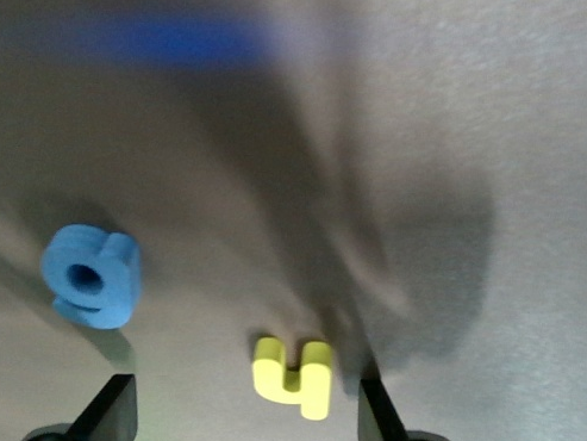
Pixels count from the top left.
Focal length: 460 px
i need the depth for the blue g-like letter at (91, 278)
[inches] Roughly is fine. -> 5 inches from the camera.
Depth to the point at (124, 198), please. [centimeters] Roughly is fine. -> The point at (124, 198) sits about 11 centimeters away.
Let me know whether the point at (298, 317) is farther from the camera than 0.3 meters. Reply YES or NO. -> NO.
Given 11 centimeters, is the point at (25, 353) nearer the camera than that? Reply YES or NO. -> NO.
